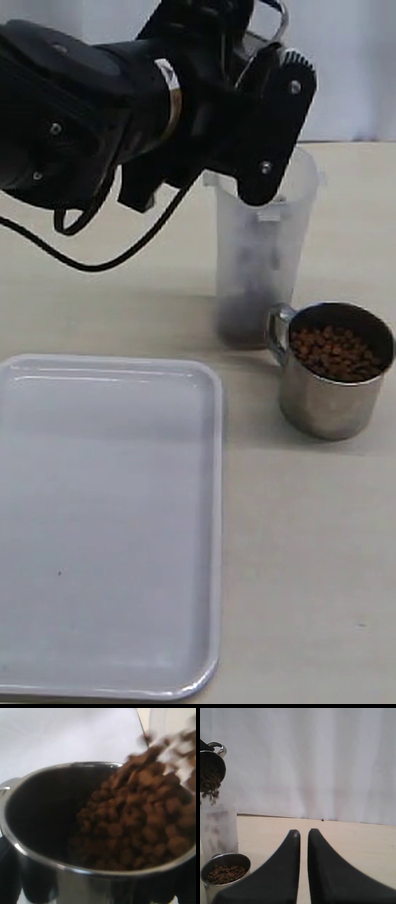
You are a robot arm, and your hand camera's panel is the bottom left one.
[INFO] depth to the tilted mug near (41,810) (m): 0.128
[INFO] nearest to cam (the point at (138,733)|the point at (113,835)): point at (113,835)
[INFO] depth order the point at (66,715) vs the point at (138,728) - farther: point at (138,728)
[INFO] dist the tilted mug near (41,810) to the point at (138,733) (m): 0.333
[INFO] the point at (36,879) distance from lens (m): 0.079
